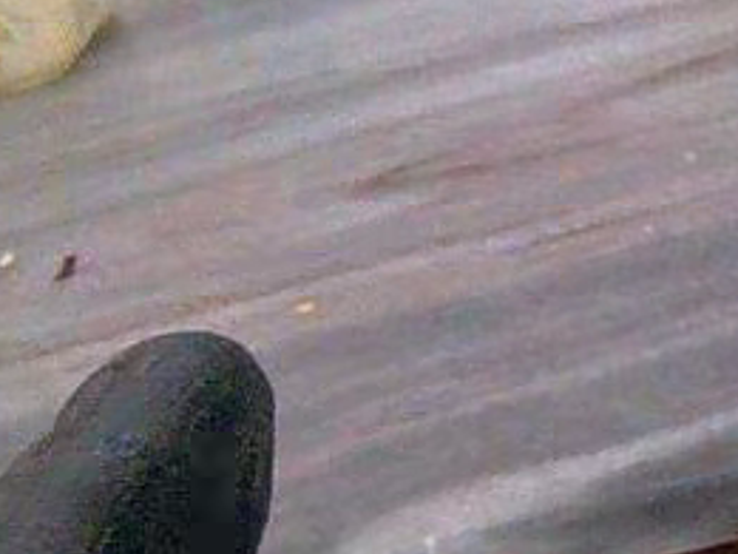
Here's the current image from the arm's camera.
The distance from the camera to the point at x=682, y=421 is 0.165 metres.
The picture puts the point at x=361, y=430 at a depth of 0.180 metres.
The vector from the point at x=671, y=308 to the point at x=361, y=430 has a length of 0.055 metres.
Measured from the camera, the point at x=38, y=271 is 0.248 metres away.
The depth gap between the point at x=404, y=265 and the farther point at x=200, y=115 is 0.087 metres.
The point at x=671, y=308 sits 0.189 metres from the camera.
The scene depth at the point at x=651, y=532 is 0.159 metres.
